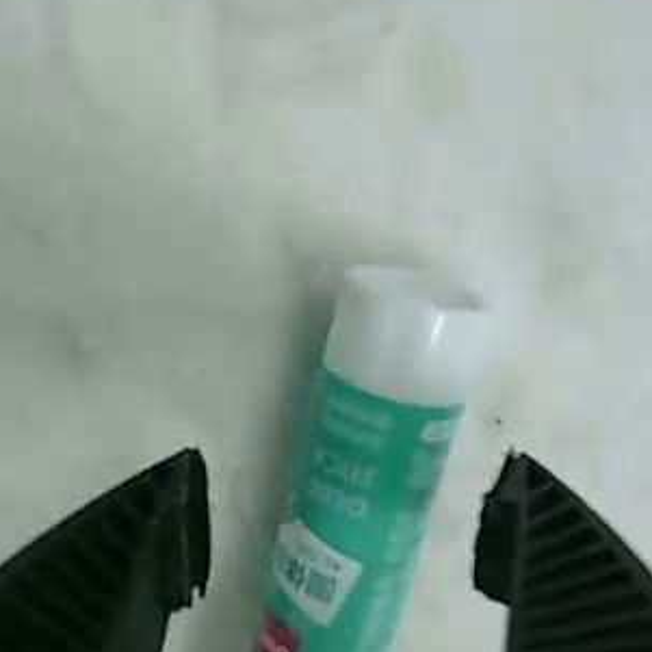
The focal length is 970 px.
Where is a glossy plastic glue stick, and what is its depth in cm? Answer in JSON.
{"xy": [401, 356], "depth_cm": 12.9}
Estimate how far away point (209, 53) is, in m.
0.135
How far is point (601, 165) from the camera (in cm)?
13.4
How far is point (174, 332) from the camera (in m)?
0.145
